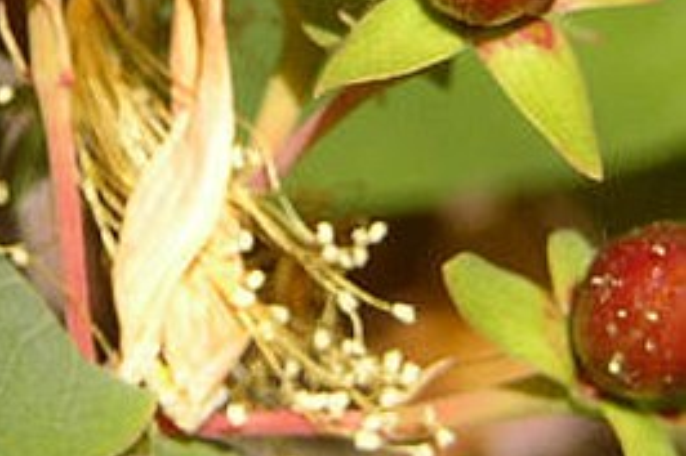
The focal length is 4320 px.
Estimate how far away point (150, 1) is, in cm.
22.2
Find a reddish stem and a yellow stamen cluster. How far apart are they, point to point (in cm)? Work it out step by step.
Reddish stem: pixel (58, 124), depth: about 20.7 cm
Yellow stamen cluster: pixel (251, 264), depth: about 21.6 cm
Offset in the image plane: about 1.2 cm
Depth offset = 21.6 - 20.7 = 0.9 cm
Straight-line distance = sqrt(offset in the image plane^2 + depth offset^2) = sqrt(1.2^2 + 0.9^2) = 1.5 cm
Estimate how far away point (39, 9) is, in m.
0.209
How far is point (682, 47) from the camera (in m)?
0.283
